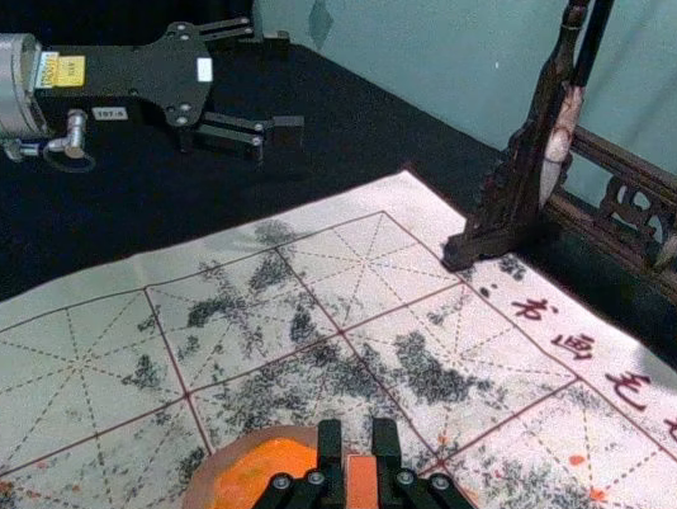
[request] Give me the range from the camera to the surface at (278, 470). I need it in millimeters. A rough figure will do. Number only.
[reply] 221
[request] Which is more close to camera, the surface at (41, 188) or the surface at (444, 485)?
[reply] surface at (444, 485)
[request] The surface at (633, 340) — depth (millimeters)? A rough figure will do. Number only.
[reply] 301
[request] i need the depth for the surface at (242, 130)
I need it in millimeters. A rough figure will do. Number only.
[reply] 280
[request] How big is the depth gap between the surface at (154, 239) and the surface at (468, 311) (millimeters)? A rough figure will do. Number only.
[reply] 61
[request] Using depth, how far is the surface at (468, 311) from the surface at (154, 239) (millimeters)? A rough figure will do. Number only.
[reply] 240
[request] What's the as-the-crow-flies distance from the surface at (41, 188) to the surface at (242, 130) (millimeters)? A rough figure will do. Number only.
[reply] 261
